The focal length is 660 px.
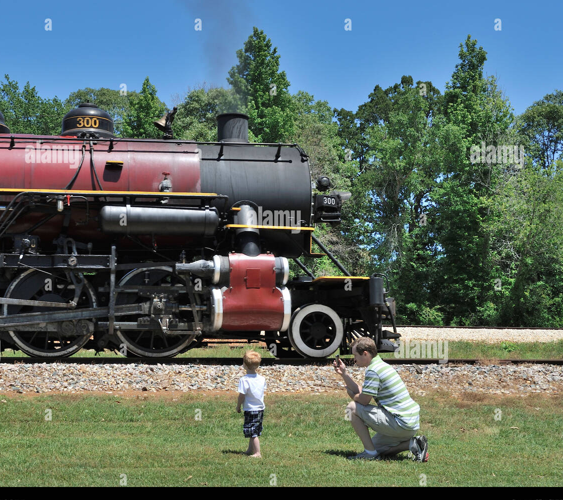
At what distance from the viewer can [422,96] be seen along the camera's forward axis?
4542 cm

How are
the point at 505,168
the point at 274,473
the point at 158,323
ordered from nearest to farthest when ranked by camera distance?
1. the point at 274,473
2. the point at 158,323
3. the point at 505,168

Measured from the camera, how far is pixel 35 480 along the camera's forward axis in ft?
17.0

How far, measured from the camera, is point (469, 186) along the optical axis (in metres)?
33.5

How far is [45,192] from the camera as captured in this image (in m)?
11.5

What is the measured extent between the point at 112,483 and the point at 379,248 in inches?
1204

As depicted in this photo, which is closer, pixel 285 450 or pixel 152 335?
pixel 285 450

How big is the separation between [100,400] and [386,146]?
97.0ft

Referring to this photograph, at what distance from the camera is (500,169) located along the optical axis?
33500 millimetres

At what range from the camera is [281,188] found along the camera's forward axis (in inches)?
503

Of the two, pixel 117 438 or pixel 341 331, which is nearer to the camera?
pixel 117 438

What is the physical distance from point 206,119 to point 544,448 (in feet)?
141

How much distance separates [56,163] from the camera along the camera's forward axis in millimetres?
12107

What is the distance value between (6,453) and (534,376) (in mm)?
8913

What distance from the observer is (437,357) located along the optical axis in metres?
15.3

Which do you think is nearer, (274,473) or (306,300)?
(274,473)

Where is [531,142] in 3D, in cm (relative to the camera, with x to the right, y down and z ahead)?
(1857, -799, 4886)

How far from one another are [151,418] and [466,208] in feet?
88.5

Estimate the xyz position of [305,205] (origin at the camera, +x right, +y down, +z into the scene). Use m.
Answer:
(0.48, -0.88, 12.89)

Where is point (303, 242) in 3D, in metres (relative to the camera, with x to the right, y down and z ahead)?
(0.44, -0.15, 13.08)

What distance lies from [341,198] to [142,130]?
2440 centimetres

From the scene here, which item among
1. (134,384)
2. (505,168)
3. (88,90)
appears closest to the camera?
(134,384)
